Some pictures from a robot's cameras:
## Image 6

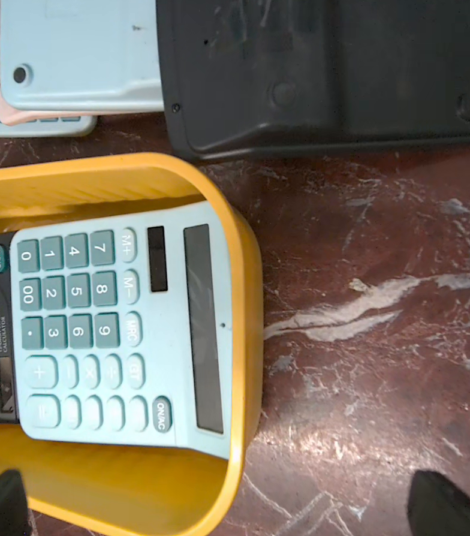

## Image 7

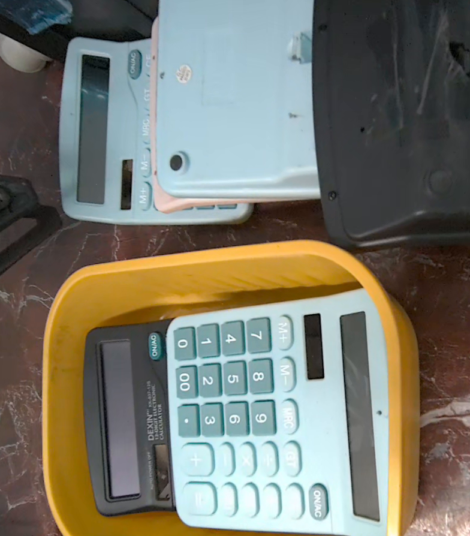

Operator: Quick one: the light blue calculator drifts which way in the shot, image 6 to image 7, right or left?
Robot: right
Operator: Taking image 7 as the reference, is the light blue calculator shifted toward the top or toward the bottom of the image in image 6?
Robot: toward the top
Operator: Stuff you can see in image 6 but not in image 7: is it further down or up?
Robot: down
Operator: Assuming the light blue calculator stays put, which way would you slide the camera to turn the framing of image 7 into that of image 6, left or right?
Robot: right
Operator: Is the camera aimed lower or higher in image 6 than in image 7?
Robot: lower
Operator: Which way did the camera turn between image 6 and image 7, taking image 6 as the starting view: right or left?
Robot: left
